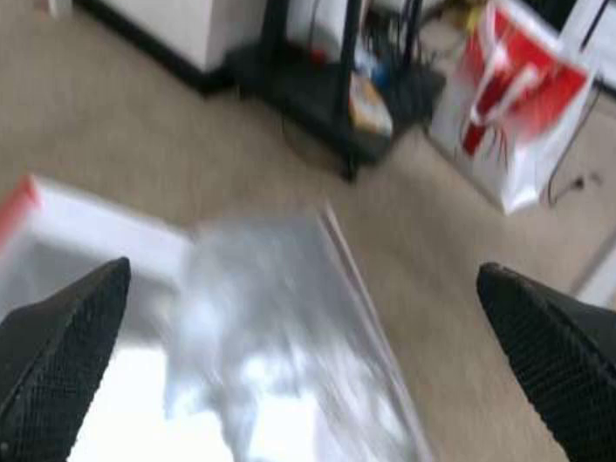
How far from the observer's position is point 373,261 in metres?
0.805

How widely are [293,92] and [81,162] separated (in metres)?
0.477

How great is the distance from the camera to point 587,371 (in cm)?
8.8

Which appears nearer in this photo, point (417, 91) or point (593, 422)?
point (593, 422)

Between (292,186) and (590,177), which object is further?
(590,177)

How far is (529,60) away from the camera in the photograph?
1.026 m

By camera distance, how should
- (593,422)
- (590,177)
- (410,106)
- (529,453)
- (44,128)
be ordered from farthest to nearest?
(590,177) > (410,106) > (44,128) > (529,453) > (593,422)

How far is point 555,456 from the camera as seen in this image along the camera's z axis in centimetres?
63.3

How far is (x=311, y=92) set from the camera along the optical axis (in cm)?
101.3

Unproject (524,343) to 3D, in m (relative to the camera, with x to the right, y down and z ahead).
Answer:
(0.052, 0.021, 0.108)

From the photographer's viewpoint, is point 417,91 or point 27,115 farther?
point 417,91

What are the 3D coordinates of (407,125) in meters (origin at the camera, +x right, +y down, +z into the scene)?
(0.239, -0.193, 1.082)

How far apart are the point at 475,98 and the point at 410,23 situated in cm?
27.8

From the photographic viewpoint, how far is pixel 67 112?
79.5 cm

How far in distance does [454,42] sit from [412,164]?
1127 mm

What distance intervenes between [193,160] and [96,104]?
0.233 metres

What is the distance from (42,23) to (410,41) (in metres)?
1.005

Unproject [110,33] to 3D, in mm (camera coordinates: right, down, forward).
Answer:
(-508, -380, 1048)

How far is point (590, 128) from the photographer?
1834 millimetres

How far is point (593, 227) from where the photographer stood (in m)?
1.243

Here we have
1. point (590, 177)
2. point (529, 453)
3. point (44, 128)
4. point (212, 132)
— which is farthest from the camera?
point (590, 177)

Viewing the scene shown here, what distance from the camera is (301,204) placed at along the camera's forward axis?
0.841 m

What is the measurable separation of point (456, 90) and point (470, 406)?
71.2 centimetres
